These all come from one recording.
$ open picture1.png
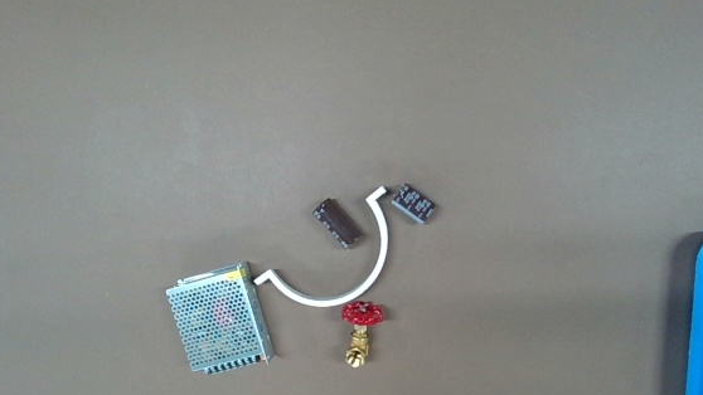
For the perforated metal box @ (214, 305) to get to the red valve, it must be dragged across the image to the right.
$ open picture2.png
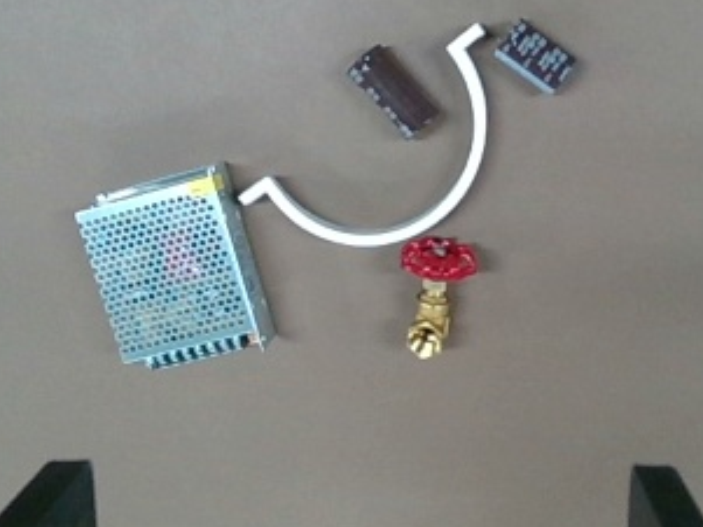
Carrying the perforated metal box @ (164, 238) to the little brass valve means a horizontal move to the right in the frame.
